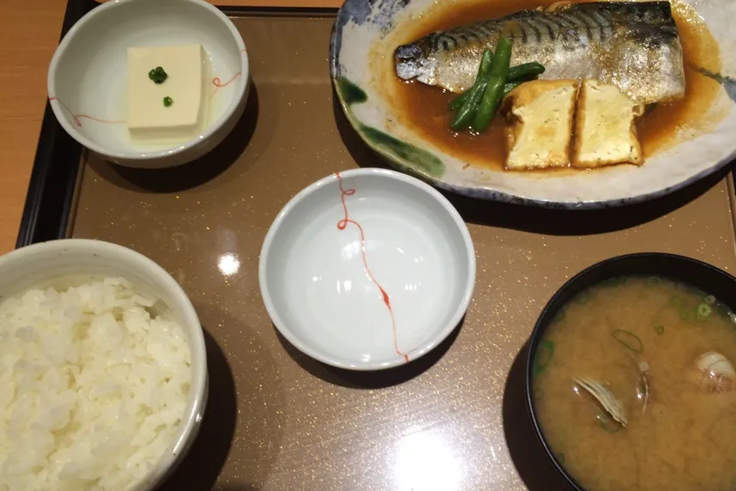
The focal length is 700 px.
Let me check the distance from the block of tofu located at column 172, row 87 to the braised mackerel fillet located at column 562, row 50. 8.1 in
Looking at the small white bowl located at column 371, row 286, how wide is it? 4.0 in
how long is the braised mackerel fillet 6.1 in
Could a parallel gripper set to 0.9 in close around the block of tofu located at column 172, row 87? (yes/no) No
